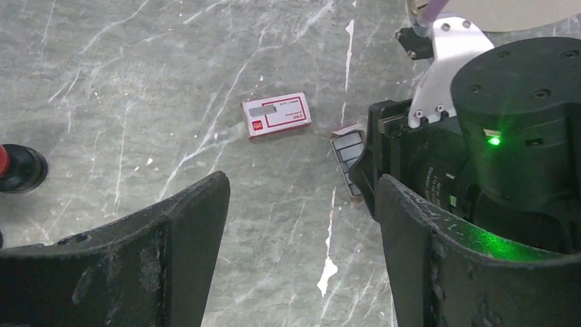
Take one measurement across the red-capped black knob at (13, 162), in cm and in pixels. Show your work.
Actual size ≈ 3.9 cm
Endpoints: (5, 192), (18, 145)
Size in the image = √((18 − 5)² + (192 − 145)²) = 49 px
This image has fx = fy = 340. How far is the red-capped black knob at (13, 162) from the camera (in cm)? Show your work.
Distance = focal length × actual size / size in the image = 340 × 3.9 / 49 = 27.1 cm
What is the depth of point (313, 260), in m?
0.355
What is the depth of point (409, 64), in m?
0.445
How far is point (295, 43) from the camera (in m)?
0.403
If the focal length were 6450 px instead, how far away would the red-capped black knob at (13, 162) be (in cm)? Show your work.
Distance = focal length × actual size / size in the image = 6450 × 3.9 / 49 = 513.4 cm
